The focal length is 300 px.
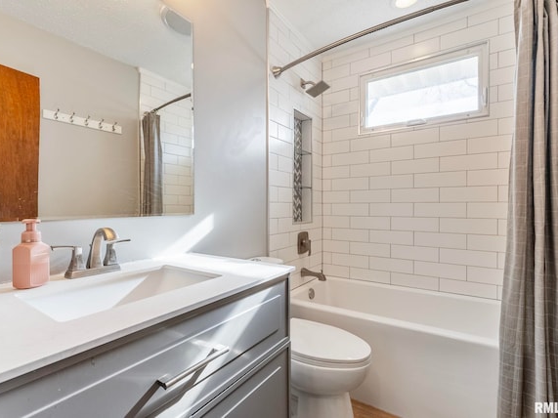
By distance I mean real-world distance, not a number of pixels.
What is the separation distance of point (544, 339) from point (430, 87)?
1.77m

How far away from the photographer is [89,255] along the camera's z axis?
989 millimetres

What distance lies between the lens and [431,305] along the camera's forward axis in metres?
2.19

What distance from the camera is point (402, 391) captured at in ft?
5.44

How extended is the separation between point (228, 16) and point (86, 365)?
5.77 ft

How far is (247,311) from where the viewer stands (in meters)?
0.87

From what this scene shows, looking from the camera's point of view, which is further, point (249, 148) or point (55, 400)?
point (249, 148)

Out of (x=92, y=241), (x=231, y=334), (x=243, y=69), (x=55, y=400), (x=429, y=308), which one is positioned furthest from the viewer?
(x=429, y=308)

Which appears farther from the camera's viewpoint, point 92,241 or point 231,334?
point 92,241

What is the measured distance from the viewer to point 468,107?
2.11 metres

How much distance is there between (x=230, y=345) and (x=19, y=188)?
787mm

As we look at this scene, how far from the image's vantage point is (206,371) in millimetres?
730

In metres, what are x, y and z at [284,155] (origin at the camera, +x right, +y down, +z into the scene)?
(0.04, -0.39, 2.16)

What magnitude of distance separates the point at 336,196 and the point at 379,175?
0.40 meters

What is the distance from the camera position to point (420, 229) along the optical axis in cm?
226

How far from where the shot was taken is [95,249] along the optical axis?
98 cm

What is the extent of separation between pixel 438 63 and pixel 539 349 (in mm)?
1914

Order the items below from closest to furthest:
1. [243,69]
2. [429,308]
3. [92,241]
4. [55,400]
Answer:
[55,400], [92,241], [243,69], [429,308]

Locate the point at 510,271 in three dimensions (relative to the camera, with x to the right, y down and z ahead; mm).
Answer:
(997, 272, 1312)

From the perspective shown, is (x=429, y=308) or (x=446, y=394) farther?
(x=429, y=308)

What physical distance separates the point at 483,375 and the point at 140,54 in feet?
7.06

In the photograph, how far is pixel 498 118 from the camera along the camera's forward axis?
1999 mm

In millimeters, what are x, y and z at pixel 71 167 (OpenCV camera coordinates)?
(-718, -144, 999)
